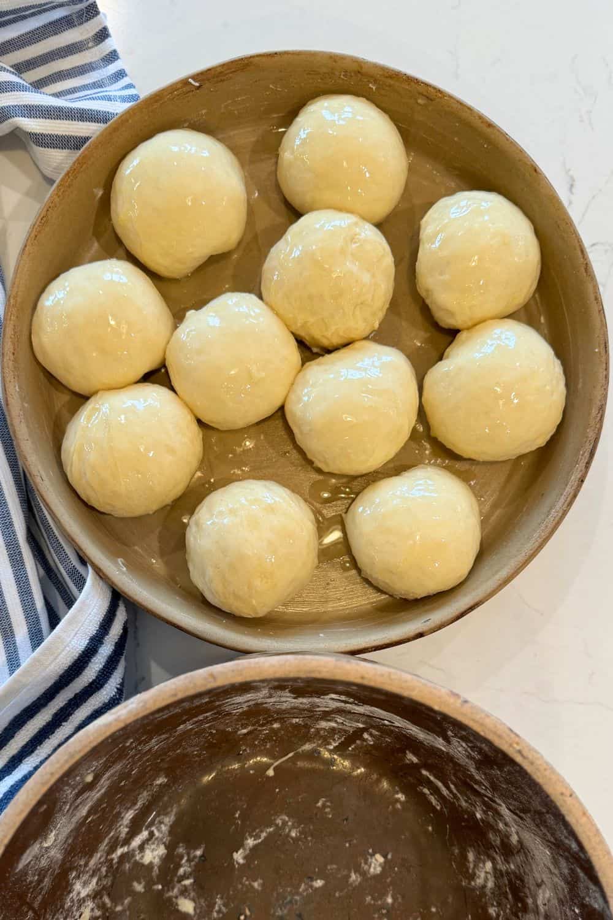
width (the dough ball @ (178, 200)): 62 mm.
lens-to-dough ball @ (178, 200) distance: 483 mm.
